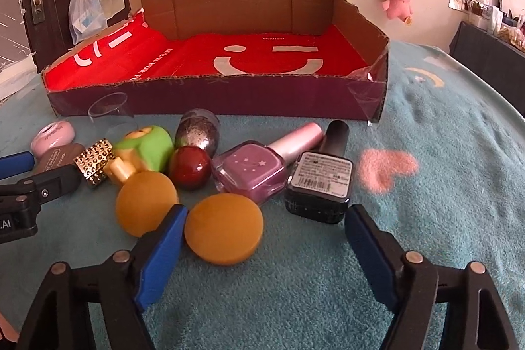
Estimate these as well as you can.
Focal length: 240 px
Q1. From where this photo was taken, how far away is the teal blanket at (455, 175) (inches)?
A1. Approx. 5 in

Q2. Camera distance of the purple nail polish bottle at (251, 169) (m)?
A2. Approx. 0.13 m

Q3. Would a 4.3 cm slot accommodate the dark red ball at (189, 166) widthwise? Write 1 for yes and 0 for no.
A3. 1

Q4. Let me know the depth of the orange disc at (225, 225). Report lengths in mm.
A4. Approx. 105 mm

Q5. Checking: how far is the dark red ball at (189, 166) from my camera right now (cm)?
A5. Approx. 13 cm

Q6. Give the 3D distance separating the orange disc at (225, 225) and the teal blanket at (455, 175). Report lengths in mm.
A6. Approx. 161 mm

